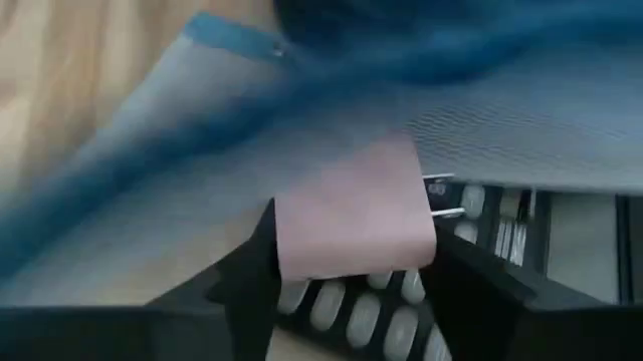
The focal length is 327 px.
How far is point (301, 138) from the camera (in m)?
0.121
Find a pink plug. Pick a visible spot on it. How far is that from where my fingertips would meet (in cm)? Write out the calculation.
Where the fingertips would meet: at (353, 237), depth ≈ 10.9 cm
Pink plug: at (353, 210), depth ≈ 9.8 cm
Ahead = object depth − fingertip depth = 9.8 − 10.9 = -1.1 cm
Right of the fingertips ≈ -0.1 cm
Down from the fingertips ≈ -1.0 cm
Straight-line distance = √(ahead² + right² + down²) = √((-1.1)² + (-0.1)² + (-1.0)²) = 1.5 cm
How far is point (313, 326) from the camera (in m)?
0.123
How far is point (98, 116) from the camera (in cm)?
15.5
